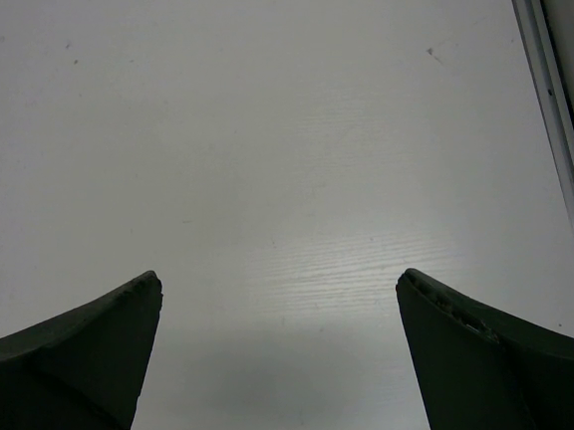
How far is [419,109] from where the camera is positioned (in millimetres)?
430

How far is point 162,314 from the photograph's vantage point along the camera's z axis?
39.7 centimetres

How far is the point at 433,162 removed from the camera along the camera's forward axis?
1.365 ft

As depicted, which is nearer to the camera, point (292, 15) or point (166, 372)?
point (166, 372)

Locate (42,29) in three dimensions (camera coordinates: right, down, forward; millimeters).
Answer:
(-307, -233, 485)

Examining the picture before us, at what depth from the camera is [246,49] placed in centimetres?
46.0

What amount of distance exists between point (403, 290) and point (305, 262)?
0.849ft

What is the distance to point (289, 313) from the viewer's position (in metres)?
0.39

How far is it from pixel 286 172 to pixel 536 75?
29.7cm

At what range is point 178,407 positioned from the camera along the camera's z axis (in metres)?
0.38

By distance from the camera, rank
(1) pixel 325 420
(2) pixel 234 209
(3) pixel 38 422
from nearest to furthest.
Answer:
(3) pixel 38 422, (1) pixel 325 420, (2) pixel 234 209

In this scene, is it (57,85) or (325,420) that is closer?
(325,420)

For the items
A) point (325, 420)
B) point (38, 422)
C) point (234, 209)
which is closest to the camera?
point (38, 422)

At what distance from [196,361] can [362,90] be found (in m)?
0.34

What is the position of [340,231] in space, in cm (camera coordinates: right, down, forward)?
(5.5, 1.7, 40.6)

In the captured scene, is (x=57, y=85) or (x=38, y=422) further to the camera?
(x=57, y=85)

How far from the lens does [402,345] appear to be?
377 millimetres

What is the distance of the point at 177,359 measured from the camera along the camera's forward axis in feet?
1.27

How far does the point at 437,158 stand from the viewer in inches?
16.40

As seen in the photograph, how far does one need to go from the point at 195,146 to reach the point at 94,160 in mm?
118

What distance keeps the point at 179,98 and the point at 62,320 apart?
396mm

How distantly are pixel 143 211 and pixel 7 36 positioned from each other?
0.30 meters

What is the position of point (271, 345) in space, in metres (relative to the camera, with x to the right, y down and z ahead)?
(-0.015, 0.129, 0.384)
